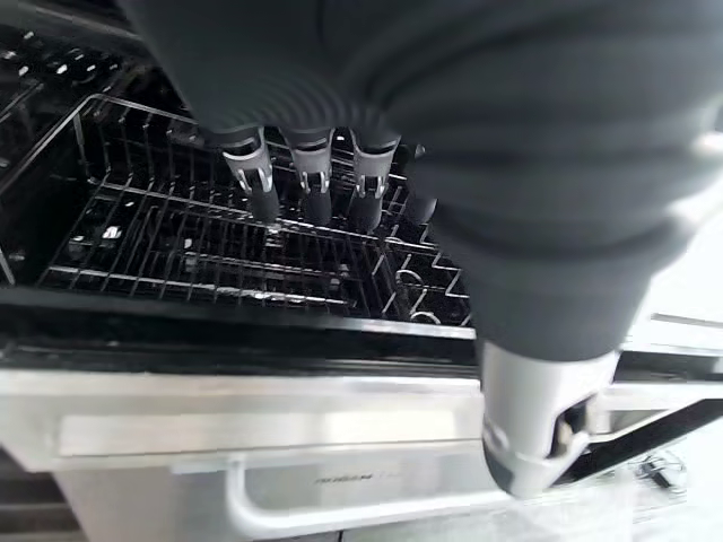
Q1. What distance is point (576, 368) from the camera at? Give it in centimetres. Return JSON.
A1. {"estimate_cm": 7.7}

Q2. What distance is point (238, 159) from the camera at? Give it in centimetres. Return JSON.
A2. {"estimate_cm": 13.6}

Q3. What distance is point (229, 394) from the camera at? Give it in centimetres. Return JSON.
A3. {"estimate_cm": 13.5}

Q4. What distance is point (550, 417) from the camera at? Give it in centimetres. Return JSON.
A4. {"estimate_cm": 8.6}

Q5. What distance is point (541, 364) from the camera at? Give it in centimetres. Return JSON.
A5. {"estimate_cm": 7.8}

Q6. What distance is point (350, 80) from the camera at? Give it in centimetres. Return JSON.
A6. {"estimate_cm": 6.6}

